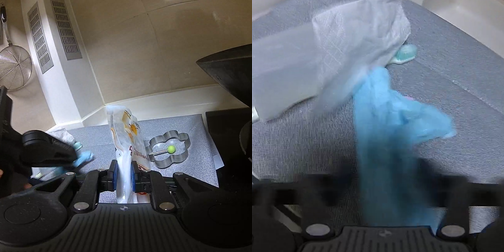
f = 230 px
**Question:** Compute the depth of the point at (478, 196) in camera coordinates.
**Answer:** 8.4 cm

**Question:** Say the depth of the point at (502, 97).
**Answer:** 25.3 cm

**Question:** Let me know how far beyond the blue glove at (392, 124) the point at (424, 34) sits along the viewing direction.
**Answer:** 12.4 cm

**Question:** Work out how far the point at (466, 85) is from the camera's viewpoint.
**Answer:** 25.0 cm

